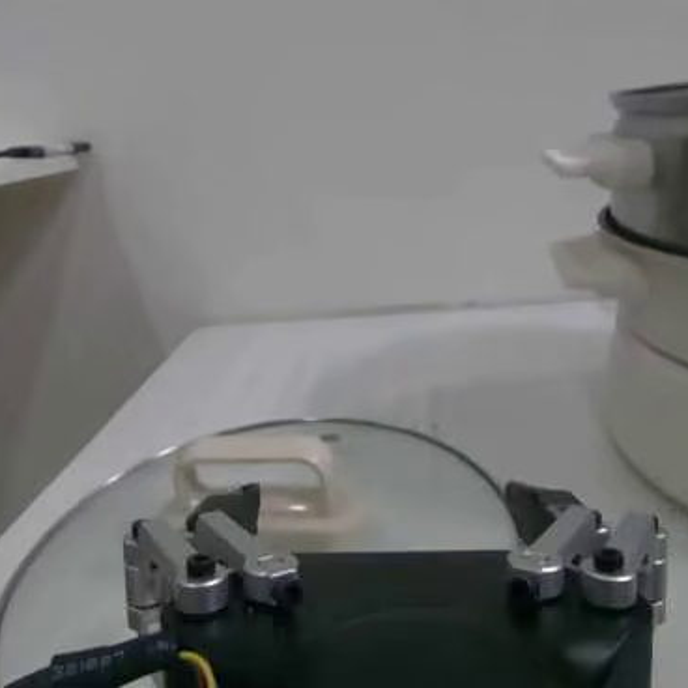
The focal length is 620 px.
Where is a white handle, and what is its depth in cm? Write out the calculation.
Pixel: (612, 157)
Edges: (546, 162), (653, 162)
Apparent size = 653 - 546 = 107 px
True size ≈ 5.2 cm
Depth = focal length × true size / apparent size = 620 × 5.2 / 107 = 30.1 cm
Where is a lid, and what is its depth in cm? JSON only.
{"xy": [412, 496], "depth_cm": 37.4}
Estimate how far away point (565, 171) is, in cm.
31.2
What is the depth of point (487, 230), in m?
0.66
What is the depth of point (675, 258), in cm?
28.7
